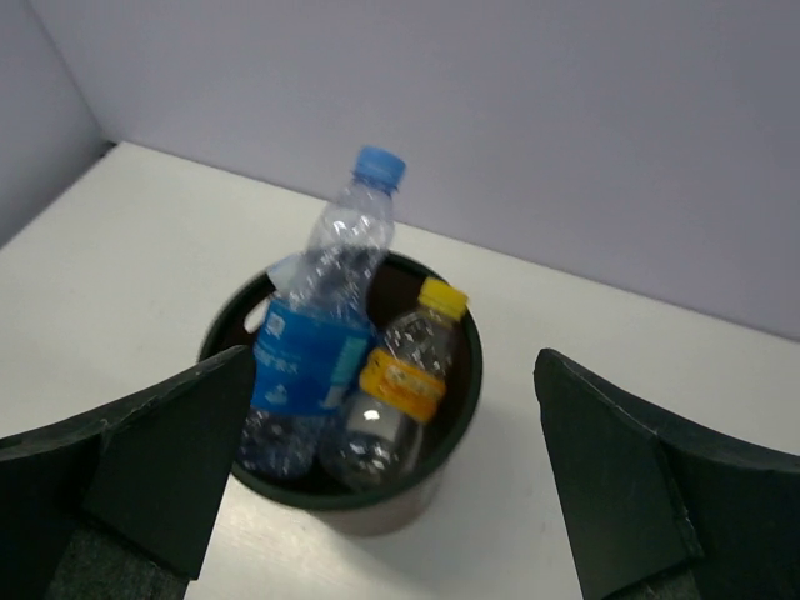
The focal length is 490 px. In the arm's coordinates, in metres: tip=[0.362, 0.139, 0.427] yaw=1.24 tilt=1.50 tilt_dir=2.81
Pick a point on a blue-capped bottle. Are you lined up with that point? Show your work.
Blue-capped bottle: at (315, 336)
Going straight down, the gripper lands at: (420, 560)
Error right in the picture ≈ -0.058 m
Error up in the picture ≈ 0.086 m
Picture right, in the arm's axes = (cos(yaw), sin(yaw)) = (cos(1.24), sin(1.24)) = (0.325, 0.946)
Picture up, in the arm's axes = (-sin(yaw), cos(yaw)) = (-0.946, 0.325)
Move = error right × picture right + error up × picture up = -0.058 × (0.325, 0.946) + 0.086 × (-0.946, 0.325) = (-0.100, -0.027) m
New position = tip + move = (0.362, 0.139) + (-0.100, -0.027) = (0.262, 0.112) m
Length of the move = √((-0.100)² + (-0.027)²) = 0.104 m
Lined up (within 0.02 m)? 0.104 ≥ 0.02, so no
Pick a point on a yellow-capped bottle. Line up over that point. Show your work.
Yellow-capped bottle: at (370, 443)
Going straight down, the gripper lands at: (420, 560)
Error right in the picture ≈ -0.027 m
Error up in the picture ≈ 0.038 m
Picture right, in the arm's axes = (cos(yaw), sin(yaw)) = (cos(1.24), sin(1.24)) = (0.325, 0.946)
Picture up, in the arm's axes = (-sin(yaw), cos(yaw)) = (-0.946, 0.325)
Move = error right × picture right + error up × picture up = -0.027 × (0.325, 0.946) + 0.038 × (-0.946, 0.325) = (-0.045, -0.013) m
New position = tip + move = (0.362, 0.139) + (-0.045, -0.013) = (0.317, 0.126) m
Length of the move = √((-0.045)² + (-0.013)²) = 0.047 m
Lined up to begin with (within 0.02 m)? 0.047 ≥ 0.02, so no
